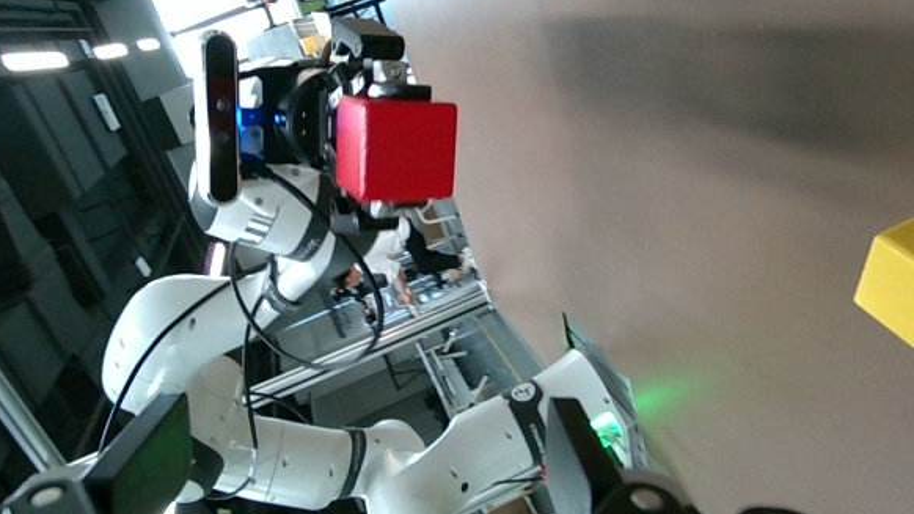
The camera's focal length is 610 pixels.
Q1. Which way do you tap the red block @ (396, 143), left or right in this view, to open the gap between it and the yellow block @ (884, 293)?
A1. Left

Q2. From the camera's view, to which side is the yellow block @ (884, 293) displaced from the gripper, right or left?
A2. Right

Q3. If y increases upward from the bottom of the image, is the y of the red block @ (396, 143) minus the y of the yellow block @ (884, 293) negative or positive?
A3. Positive

